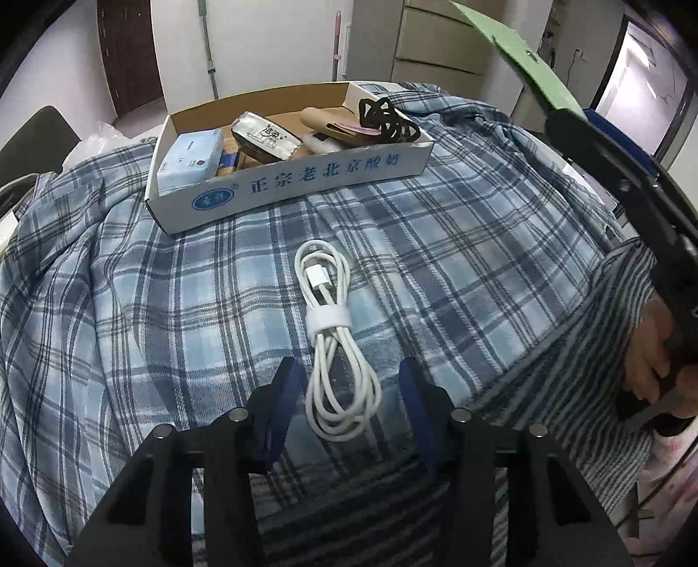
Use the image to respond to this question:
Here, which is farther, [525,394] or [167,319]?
[167,319]

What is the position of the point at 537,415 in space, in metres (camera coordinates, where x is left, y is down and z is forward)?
(-0.100, 0.064, 0.106)

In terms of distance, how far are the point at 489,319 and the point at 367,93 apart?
287 millimetres

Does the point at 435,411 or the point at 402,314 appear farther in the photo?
the point at 402,314

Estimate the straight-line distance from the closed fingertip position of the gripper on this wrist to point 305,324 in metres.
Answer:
0.04

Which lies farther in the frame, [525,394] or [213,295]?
[213,295]

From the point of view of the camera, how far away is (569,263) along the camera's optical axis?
0.21 metres

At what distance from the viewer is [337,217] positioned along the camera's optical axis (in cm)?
18.9

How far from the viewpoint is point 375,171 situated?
0.21 m

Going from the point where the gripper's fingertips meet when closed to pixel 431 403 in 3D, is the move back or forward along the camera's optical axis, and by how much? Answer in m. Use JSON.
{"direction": "back", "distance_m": 0.046}

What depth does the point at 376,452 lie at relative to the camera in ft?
0.39

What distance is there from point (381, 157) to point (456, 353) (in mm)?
162

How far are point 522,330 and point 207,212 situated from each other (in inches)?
9.69

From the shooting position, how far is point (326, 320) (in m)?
0.14

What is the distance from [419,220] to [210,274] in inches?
6.42

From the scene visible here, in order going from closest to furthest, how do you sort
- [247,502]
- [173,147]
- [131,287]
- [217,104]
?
[247,502], [131,287], [173,147], [217,104]

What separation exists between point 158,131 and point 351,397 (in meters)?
0.46

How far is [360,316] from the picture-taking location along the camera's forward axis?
157 millimetres

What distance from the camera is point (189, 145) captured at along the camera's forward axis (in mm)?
161

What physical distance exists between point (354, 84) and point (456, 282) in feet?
0.96

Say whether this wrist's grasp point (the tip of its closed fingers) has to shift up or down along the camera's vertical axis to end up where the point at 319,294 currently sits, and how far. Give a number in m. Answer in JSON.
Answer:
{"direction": "up", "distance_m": 0.035}

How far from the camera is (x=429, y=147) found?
0.684 ft

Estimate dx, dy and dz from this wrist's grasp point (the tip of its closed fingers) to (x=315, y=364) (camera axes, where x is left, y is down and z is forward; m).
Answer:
(0.016, 0.001, 0.001)

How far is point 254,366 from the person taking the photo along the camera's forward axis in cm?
13.5

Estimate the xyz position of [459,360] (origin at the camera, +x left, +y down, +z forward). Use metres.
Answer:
(-0.067, 0.040, 0.149)

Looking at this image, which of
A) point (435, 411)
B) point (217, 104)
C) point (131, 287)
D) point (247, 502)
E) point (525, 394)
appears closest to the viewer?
point (247, 502)

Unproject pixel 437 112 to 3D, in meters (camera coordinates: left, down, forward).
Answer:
(-0.131, -0.270, 0.314)
